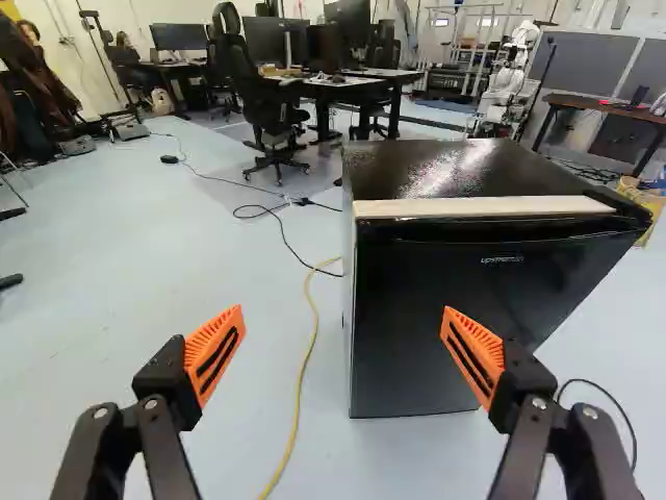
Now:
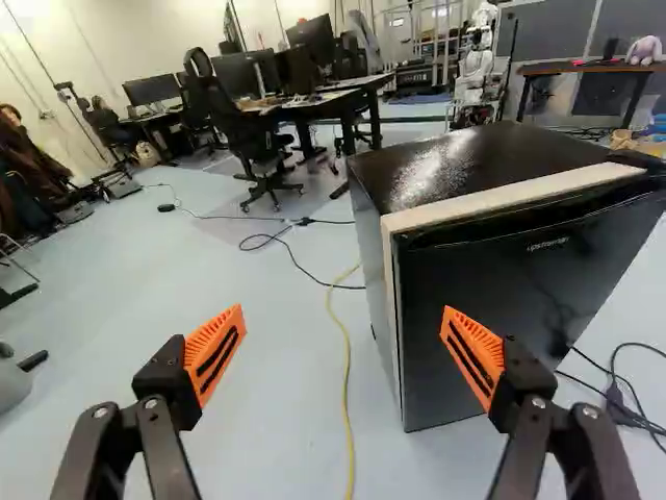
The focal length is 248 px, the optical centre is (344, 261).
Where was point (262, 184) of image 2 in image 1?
[269, 156]
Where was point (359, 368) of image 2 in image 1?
[322, 351]
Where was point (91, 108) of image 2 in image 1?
[113, 43]
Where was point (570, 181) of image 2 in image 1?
[542, 205]
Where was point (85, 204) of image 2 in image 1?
[89, 139]
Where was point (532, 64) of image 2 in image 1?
[560, 93]
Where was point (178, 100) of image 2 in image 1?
[203, 53]
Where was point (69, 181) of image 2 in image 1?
[77, 113]
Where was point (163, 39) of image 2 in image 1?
out of view
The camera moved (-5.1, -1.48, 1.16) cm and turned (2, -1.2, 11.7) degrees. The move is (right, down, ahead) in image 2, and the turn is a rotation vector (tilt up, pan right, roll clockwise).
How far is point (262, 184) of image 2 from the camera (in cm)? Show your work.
In image 1: (269, 156)
Lens distortion: small
With the camera's turn undone = (269, 156) rotated by (-2, 1.2, -11.7) degrees = (257, 183)
Disparity in x = 257 - 262 = -5 px, too small to triangulate
Depth: about 252.6 cm
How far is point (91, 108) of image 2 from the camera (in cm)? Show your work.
In image 1: (113, 43)
Lens distortion: too large to triangulate
Depth: about 376.7 cm
